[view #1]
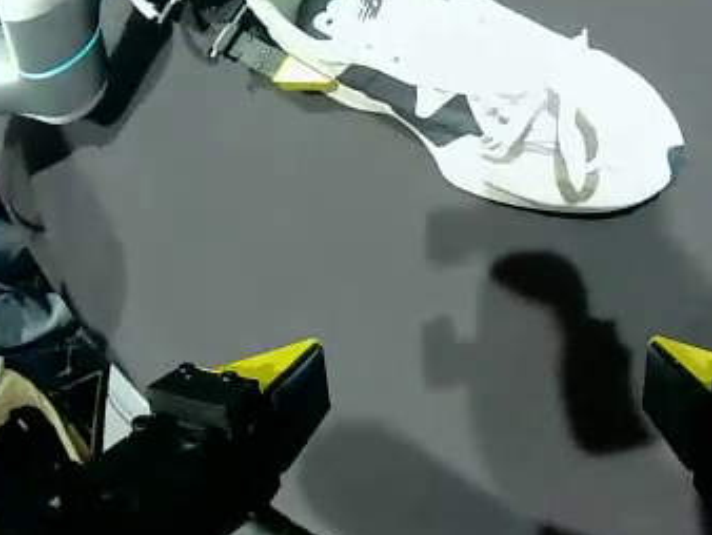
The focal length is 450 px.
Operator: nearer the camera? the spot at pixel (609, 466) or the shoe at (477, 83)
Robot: The shoe at (477, 83)
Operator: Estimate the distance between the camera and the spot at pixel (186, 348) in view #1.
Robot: 39.4 cm
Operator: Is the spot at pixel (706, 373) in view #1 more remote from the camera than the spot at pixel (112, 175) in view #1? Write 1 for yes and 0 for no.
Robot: 0
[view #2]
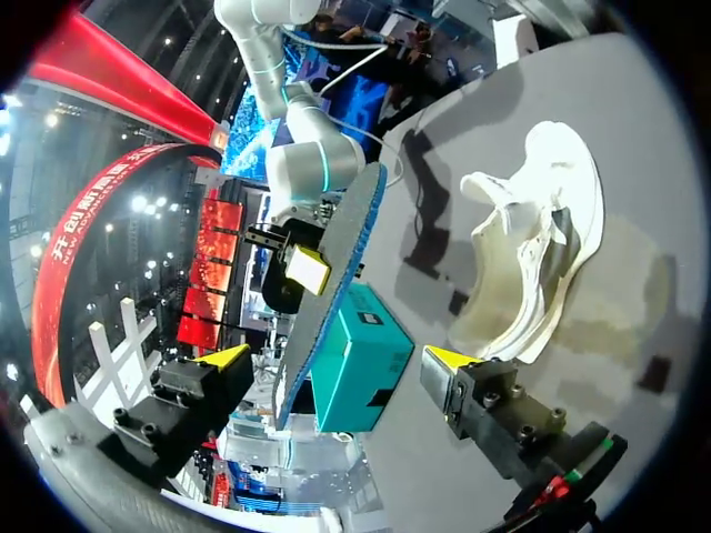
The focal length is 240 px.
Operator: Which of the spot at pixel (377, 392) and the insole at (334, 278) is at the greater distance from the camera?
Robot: The spot at pixel (377, 392)
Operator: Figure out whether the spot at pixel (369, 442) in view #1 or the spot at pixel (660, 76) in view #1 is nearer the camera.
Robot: The spot at pixel (660, 76) in view #1
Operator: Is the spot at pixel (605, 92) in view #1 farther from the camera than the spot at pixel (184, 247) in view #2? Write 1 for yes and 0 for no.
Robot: 0
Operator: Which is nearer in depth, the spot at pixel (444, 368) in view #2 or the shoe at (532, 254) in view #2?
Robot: The spot at pixel (444, 368) in view #2
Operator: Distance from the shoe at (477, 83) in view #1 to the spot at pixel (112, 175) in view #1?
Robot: 40.4 cm
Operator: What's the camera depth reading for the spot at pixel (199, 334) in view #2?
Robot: 512.7 cm
